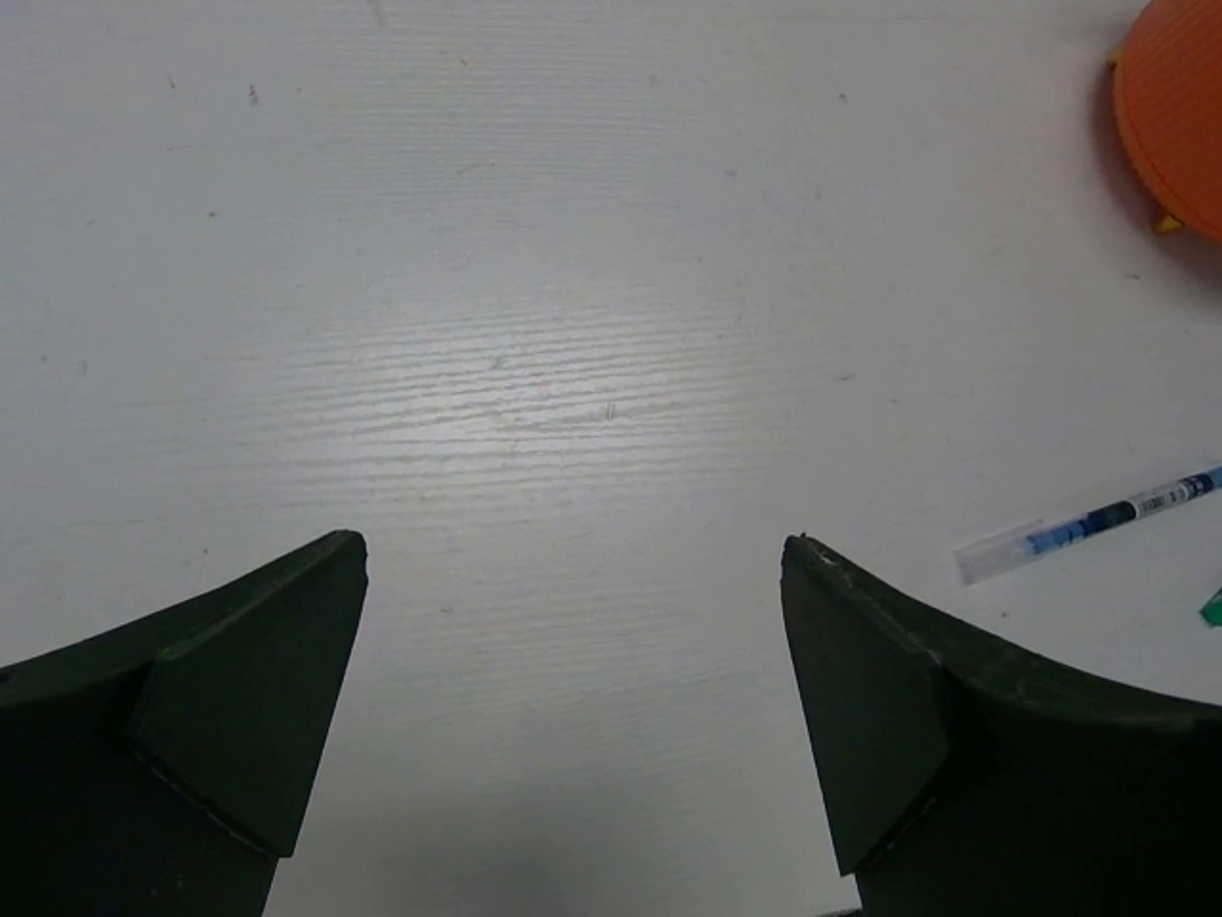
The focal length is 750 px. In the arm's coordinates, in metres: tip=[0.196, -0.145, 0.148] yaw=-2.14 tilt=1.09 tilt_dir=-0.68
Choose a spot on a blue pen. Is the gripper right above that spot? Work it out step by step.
Blue pen: pixel (995, 554)
Going straight down, the gripper lands at: (512, 578)
Error right in the image ≈ 0.202 m
Error up in the image ≈ 0.011 m
Image right, in the arm's axes = (cos(yaw), sin(yaw)) = (cos(-2.14), sin(-2.14)) = (-0.539, -0.842)
Image up, in the arm's axes = (-sin(yaw), cos(yaw)) = (0.842, -0.539)
Move = error right · image right + error up · image up = 0.202 · (-0.539, -0.842) + 0.011 · (0.842, -0.539) = (-0.100, -0.176) m
New position = tip + move = (0.196, -0.145) + (-0.100, -0.176) = (0.096, -0.321) m
Length of the move = √((-0.100)² + (-0.176)²) = 0.202 m
Lined up (within 0.02 m)? 0.202 ≥ 0.02, so no
